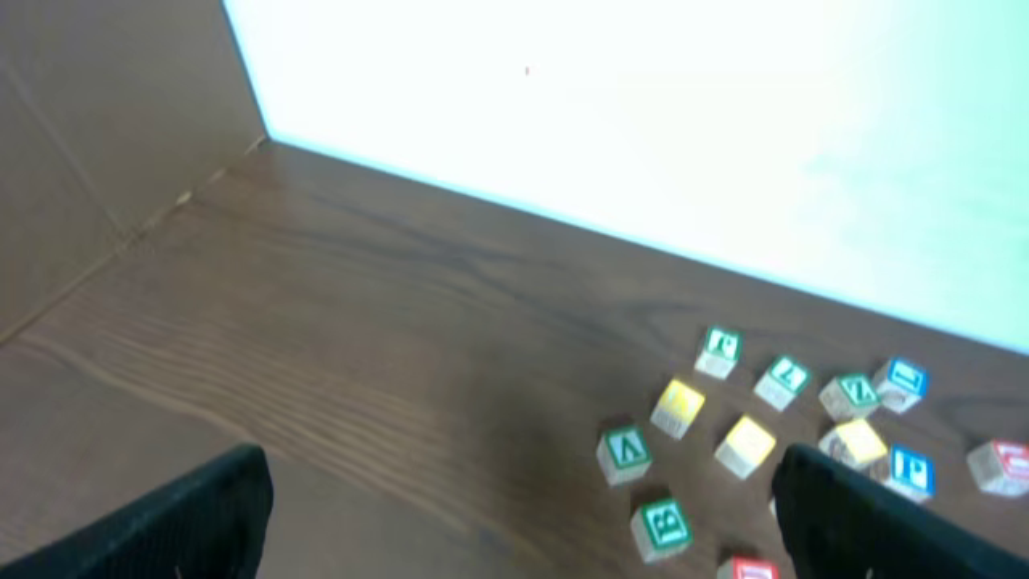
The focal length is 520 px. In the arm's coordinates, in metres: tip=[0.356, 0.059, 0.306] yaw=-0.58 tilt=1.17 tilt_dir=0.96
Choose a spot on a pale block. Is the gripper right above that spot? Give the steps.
Pale block: at (680, 402)
Where the gripper would land: below the image
Offset right in the image ~ 0.154 m
Offset up in the image ~ 0.175 m
Image right, in the arm's axes = (cos(yaw), sin(yaw)) = (cos(-0.58), sin(-0.58)) = (0.836, -0.548)
Image up, in the arm's axes = (-sin(yaw), cos(yaw)) = (0.548, 0.836)
Move = offset right * image right + offset up * image up = 0.154 * (0.836, -0.548) + 0.175 * (0.548, 0.836) = (0.225, 0.062) m
Target = tip + move = (0.356, 0.059) + (0.225, 0.062) = (0.581, 0.121) m
Length of the move = sqrt(0.225**2 + 0.062**2) = 0.233 m
Lined up (within 0.02 m)? 0.233 >= 0.02, so no
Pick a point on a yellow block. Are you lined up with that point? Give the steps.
Yellow block: at (751, 441)
Where the gripper would land: below the image
Offset right in the image ~ 0.205 m
Offset up in the image ~ 0.143 m
Image right, in the arm's axes = (cos(yaw), sin(yaw)) = (cos(-0.58), sin(-0.58)) = (0.836, -0.548)
Image up, in the arm's axes = (-sin(yaw), cos(yaw)) = (0.548, 0.836)
Move = offset right * image right + offset up * image up = 0.205 * (0.836, -0.548) + 0.143 * (0.548, 0.836) = (0.250, 0.007) m
Target = tip + move = (0.356, 0.059) + (0.250, 0.007) = (0.606, 0.066) m
Length of the move = sqrt(0.250**2 + 0.007**2) = 0.250 m
Lined up (within 0.02 m)? 0.250 >= 0.02, so no
